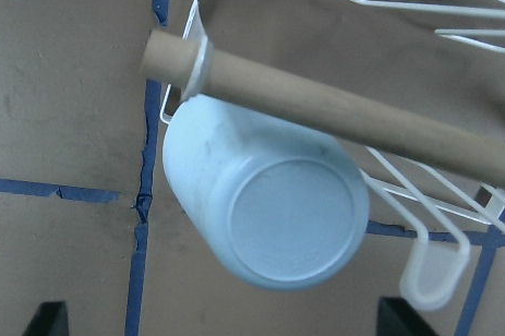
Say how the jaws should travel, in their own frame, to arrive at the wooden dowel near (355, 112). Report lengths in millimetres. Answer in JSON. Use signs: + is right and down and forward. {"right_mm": 37, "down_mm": -65, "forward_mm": -12}
